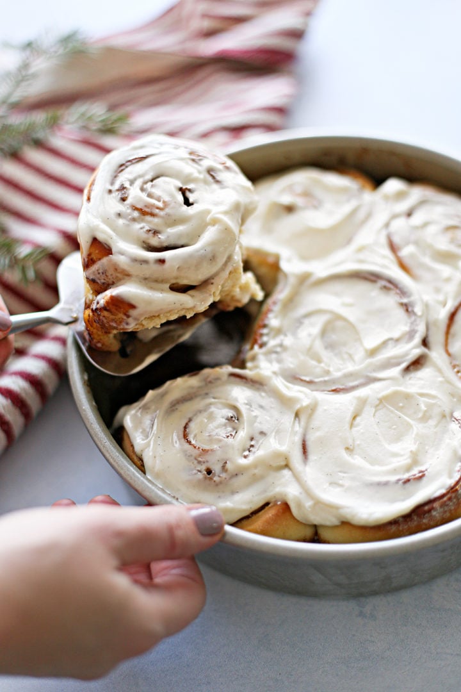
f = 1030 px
The width across the frosted cinnamon roll near (161,236) works out to 8 centimetres.
The camera sees the frosted cinnamon roll near (161,236) at a depth of 42 centimetres.
The z-distance from the camera to the metal spatula near (130,344) is 47 centimetres.
